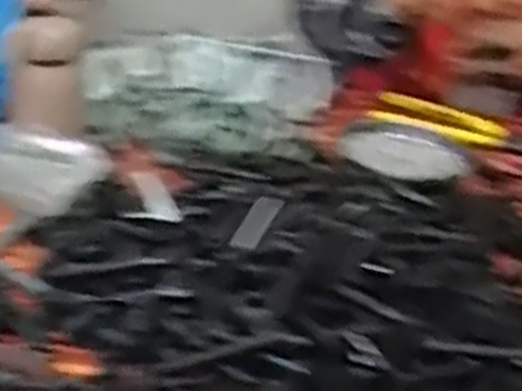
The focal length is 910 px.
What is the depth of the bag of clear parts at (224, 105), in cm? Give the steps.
Endpoints: (83, 82), (329, 102)
Actual size: about 29.2 cm
Size in the image = sqrt((329 - 83)^2 + (102 - 82)^2) = 247 px
Distance from the camera = focal length * actual size / size in the image = 910 * 29.2 / 247 = 107.6 cm
